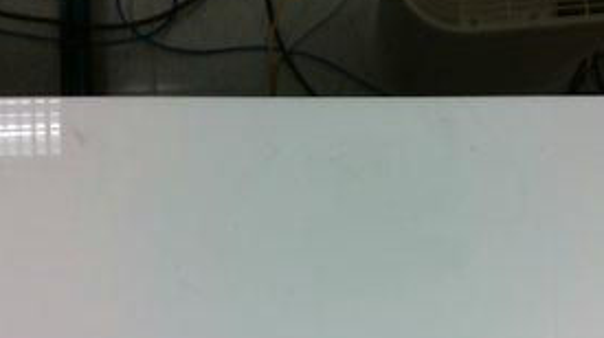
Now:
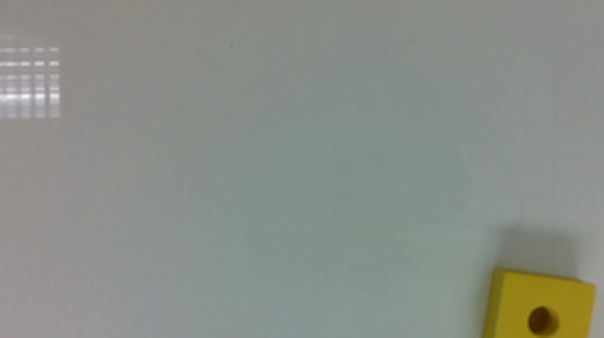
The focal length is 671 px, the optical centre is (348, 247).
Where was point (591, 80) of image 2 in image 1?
[592, 257]
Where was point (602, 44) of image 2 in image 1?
[603, 222]
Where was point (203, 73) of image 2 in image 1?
[207, 255]
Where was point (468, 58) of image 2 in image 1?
[470, 236]
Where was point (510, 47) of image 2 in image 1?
[511, 225]
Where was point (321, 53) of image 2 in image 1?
[324, 233]
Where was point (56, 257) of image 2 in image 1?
out of view
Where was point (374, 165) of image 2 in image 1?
out of view
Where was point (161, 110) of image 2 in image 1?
[166, 292]
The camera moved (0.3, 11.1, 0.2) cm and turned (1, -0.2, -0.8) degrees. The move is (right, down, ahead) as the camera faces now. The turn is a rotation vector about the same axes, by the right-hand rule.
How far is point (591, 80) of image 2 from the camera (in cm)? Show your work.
Same point in image 1: (592, 257)
Lens distortion: small
Corrected for the turn = (592, 257) rotated by (-1, 0.2, 0.8) degrees = (595, 272)
Parallax in y = 272 - 80 = 192 px
Pixels from centre = 272 - 247 = 25 px
Depth = (focal length * move down - pixels from centre * move ahead) / parallax = (671 * 11.1 - 25 * 0.2) / 192 = (7448.1 - 5) / 192 = 7443.1 / 192 = 38.8 cm
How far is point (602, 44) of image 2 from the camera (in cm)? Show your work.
Same point in image 1: (603, 222)
Lens distortion: small
Corrected for the turn = (603, 222) rotated by (-1, 0.2, 0.8) degrees = (606, 237)
Parallax in y = 237 - 44 = 193 px
Pixels from centre = 237 - 247 = -10 px
Depth = (focal length * move down - pixels from centre * move ahead) / parallax = (671 * 11.1 - (-10) * 0.2) / 193 = (7448.1 - (-2)) / 193 = 7450.1 / 193 = 38.6 cm
